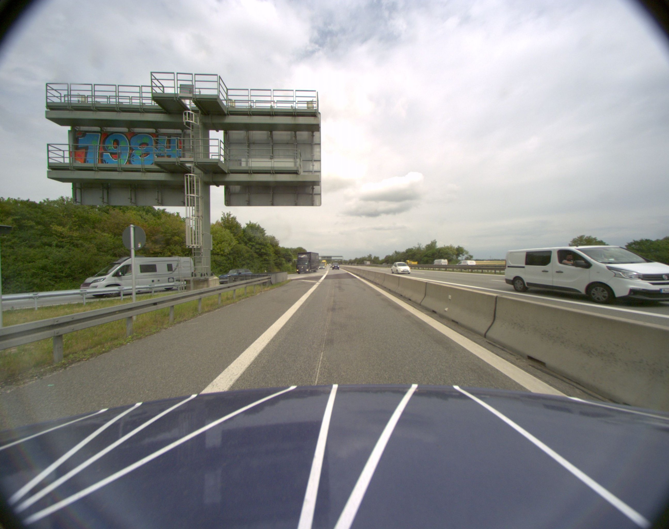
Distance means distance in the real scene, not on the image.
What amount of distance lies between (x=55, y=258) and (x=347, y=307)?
2374 cm

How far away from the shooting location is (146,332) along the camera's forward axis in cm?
615

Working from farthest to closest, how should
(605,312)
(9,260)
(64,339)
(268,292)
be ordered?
1. (9,260)
2. (268,292)
3. (605,312)
4. (64,339)

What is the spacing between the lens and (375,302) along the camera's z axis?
32.1 feet

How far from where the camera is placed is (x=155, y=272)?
15981 millimetres

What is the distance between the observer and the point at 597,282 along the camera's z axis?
8537 mm

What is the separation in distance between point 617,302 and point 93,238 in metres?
36.5

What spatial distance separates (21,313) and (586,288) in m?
21.8

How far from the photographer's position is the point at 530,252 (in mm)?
10334

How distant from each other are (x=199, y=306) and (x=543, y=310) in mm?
12424

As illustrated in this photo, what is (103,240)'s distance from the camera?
21.8m

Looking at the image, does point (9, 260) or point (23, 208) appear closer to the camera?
point (9, 260)

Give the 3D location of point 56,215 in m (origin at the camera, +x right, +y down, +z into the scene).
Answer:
(-25.04, -4.60, 21.07)

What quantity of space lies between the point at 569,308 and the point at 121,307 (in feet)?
55.2

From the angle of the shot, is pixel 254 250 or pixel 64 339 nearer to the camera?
pixel 64 339

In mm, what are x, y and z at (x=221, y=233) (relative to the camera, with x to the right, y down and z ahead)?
(-16281, -4696, 33352)

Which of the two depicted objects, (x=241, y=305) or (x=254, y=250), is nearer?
(x=241, y=305)

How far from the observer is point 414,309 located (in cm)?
818

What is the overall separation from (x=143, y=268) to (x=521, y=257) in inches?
854

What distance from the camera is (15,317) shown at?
883 centimetres

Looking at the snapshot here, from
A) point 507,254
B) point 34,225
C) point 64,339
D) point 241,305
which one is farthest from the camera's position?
point 34,225

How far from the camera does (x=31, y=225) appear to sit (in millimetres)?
19115

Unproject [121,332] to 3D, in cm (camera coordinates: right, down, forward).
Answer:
(-555, 168, 607)
